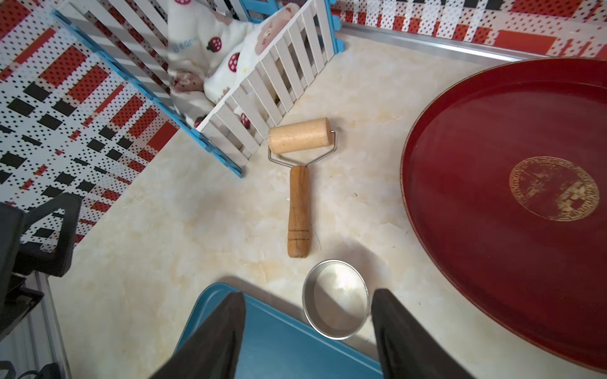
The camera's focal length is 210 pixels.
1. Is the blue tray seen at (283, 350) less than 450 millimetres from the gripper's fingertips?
yep
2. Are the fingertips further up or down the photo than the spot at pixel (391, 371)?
up
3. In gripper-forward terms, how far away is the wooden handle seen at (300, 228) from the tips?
16.2 centimetres
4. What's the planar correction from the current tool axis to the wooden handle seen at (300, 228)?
left by 0.8 centimetres, then down by 8.1 centimetres
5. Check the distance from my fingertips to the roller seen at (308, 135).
25.5 centimetres
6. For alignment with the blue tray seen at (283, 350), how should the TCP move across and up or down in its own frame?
left by 2.7 centimetres, then down by 18.1 centimetres
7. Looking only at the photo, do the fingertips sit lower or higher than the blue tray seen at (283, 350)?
higher
